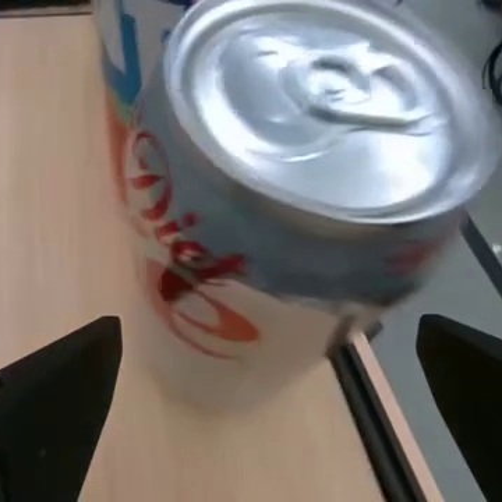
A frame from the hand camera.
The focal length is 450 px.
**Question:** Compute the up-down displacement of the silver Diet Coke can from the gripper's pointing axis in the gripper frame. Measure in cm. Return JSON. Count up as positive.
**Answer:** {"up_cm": 4.5}

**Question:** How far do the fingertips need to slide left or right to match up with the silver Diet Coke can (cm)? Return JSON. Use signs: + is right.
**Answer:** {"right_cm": 0.2}

